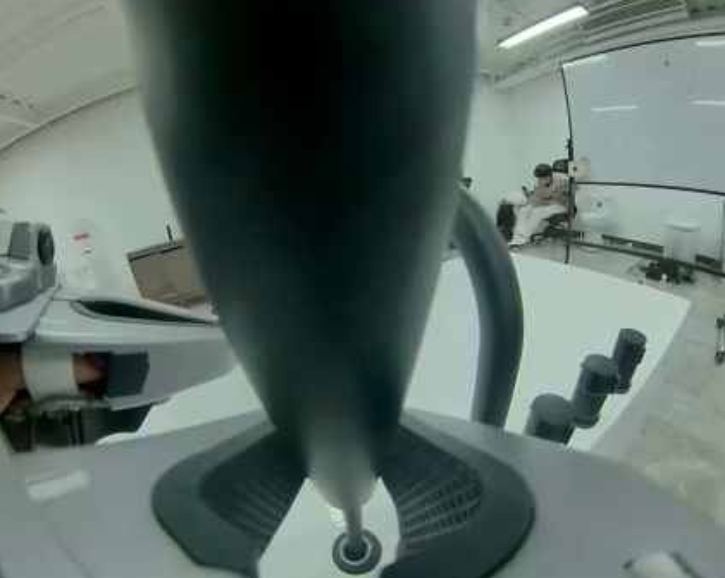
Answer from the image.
From the lens, pixel (162,233) is about 245cm away.
Pixel (534,205) is at a depth of 270cm.
Measured from the camera, pixel (450,289) is 90cm away.
From the viewpoint of this photo, pixel (169,288) is 220cm away.
By my estimate, pixel (133,269) is 201cm from the camera.
The distance from the camera to pixel (576,207) comes out to 268cm.
